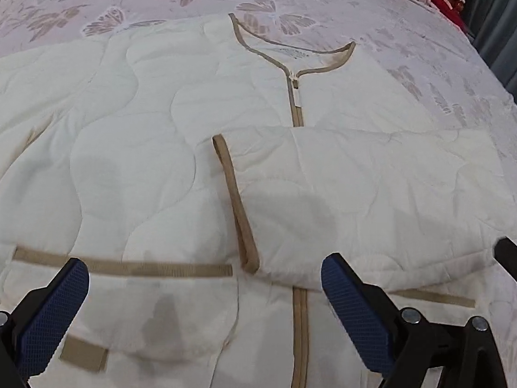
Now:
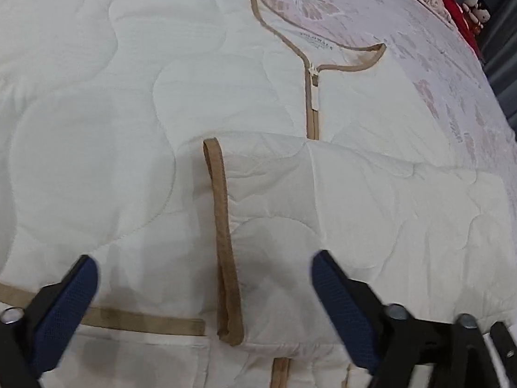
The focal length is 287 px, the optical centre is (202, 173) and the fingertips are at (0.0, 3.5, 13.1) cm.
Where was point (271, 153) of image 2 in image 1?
[261, 137]
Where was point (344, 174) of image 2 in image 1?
[325, 147]
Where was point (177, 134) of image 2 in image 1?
[193, 137]
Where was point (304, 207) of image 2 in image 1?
[293, 171]
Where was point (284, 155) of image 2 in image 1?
[272, 138]
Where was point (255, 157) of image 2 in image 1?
[250, 141]
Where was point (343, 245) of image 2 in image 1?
[329, 195]
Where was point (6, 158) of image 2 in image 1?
[68, 168]
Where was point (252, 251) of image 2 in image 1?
[257, 202]
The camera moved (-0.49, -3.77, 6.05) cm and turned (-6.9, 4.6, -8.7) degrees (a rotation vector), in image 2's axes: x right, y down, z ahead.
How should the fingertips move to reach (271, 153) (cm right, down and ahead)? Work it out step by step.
Same point in image 1: (261, 137)
Lens distortion: small
With the camera's turn undone = (261, 137) rotated by (6.9, -4.6, 8.7) degrees = (246, 110)
Disparity in y = 110 - 153 = -43 px
Pixels from centre = 110 - 173 = -63 px
Depth = (focal length · move down - pixels from centre · move ahead) / disparity = (287 · (-3.77) - (-63) · 6.05) / (-43) = (-1081.99 - (-381.15)) / (-43) = -700.84 / (-43) = 16.3 cm
Right of the camera = (x - centre x) · depth / focal length = (271 - 202) · 16.3 / 287 = 3.9 cm
Down from the camera = (y - centre y) · depth / focal length = (153 - 173) · 16.3 / 287 = -1.1 cm
From the fingertips = (right, down, depth) - fingertips = (3.9, -1.1, 16.3) - (0.0, 3.5, 13.1) = (3.9, -4.6, 3.2) cm
Would the fingertips close on that exact spot? no
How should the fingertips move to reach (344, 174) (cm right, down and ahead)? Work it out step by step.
Same point in image 1: (325, 147)
Lens distortion: large, but it mostly cancels out here
With the camera's turn undone = (325, 147) rotated by (6.9, -4.6, 8.7) degrees = (305, 130)
Disparity in y = 130 - 174 = -44 px
Pixels from centre = 130 - 173 = -43 px
Depth = (focal length · move down - pixels from centre · move ahead) / disparity = (287 · (-3.77) - (-43) · 6.05) / (-44) = (-1081.99 - (-260.15)) / (-44) = -821.84 / (-44) = 18.7 cm
Right of the camera ≈ 10.2 cm
Down from the camera ≈ 0.1 cm
From the fingertips = (right, down, depth) - fingertips = (10.2, 0.1, 18.7) - (0.0, 3.5, 13.1) = (10.2, -3.4, 5.6) cm
Would the fingertips close on that exact spot? no
